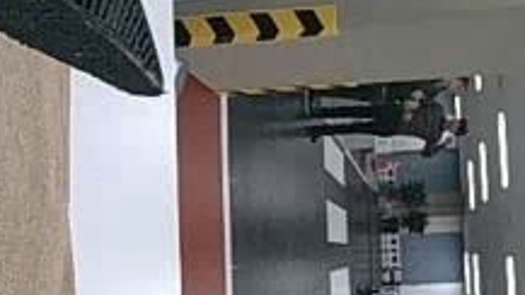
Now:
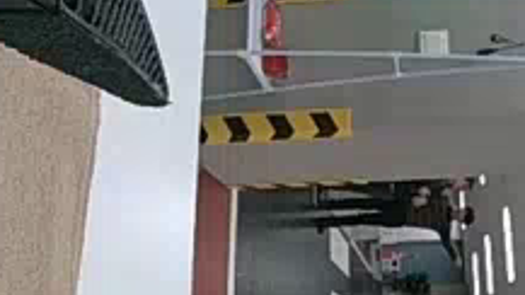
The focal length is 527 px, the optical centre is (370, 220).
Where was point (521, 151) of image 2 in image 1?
[516, 48]
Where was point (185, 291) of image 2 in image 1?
[170, 158]
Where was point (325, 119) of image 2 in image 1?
[310, 17]
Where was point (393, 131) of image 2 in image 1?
[380, 28]
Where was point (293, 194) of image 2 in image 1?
[284, 100]
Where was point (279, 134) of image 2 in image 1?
[264, 34]
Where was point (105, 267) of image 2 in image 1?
[92, 123]
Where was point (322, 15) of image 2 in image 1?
out of view
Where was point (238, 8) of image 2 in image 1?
out of view
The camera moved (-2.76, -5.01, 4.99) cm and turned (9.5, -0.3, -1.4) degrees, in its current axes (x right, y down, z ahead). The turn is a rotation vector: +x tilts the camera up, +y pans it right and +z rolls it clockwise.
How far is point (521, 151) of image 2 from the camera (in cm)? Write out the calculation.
Same point in image 1: (516, 48)
Lens distortion: small
With the camera's turn undone = (516, 48) rotated by (-9.5, 0.3, 1.4) degrees = (516, 144)
Parallax in y = 144 - 151 = -7 px, too small to triangulate
Estimated depth ≈ 252.2 cm
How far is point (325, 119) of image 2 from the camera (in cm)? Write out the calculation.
Same point in image 1: (310, 17)
Lens distortion: small
With the camera's turn undone = (310, 17) rotated by (-9.5, 0.3, 1.4) degrees = (319, 111)
Parallax in y = 111 - 119 = -8 px, too small to triangulate
Estimated depth ≈ 222.6 cm
